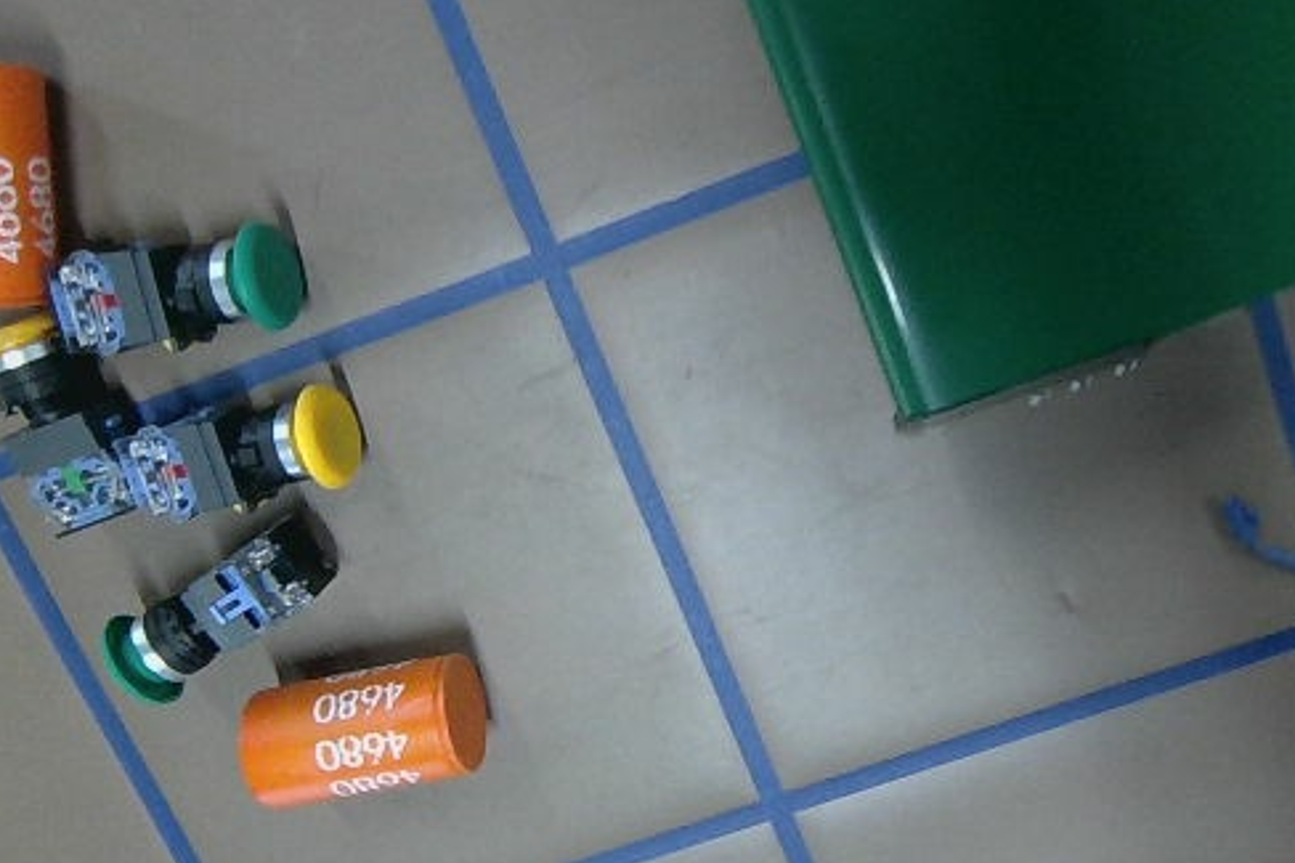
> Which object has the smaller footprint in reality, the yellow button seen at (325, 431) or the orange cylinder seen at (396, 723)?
The yellow button.
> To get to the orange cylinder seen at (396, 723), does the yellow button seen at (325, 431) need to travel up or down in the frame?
Down.
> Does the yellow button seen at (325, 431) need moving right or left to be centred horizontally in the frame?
Right.
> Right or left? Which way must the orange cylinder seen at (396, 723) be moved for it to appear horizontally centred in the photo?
Right.
